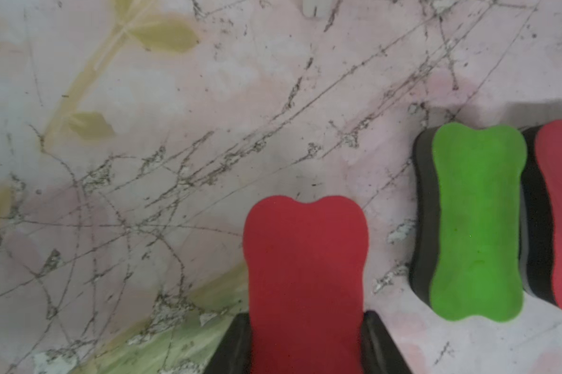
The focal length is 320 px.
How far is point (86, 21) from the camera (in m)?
0.140
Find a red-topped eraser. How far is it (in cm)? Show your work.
Position in the image: (306, 242)
Opposite edges: (250, 318), (361, 318)
Size in pixels = 361 - 250 = 111 px
Real size: about 3.1 cm
Distance from the camera = focal length * real size / size in pixels = 320 * 3.1 / 111 = 8.9 cm
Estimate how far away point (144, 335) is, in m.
0.136
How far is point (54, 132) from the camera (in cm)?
13.8
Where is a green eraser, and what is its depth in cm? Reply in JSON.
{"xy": [469, 163], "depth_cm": 12.1}
